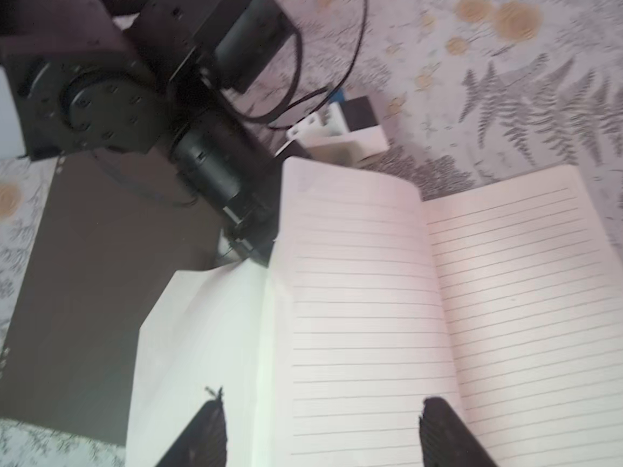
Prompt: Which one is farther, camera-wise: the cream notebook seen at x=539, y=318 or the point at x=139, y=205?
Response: The point at x=139, y=205 is further away.

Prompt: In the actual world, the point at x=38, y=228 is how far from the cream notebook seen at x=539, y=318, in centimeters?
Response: roughly 43.5 cm

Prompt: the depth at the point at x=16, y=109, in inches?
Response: Maybe 6.5 in.

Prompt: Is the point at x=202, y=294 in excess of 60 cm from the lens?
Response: No

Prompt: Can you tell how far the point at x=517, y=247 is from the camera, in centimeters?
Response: It's about 28.5 cm away.

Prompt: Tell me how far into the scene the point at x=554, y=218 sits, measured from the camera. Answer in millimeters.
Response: Roughly 285 mm.

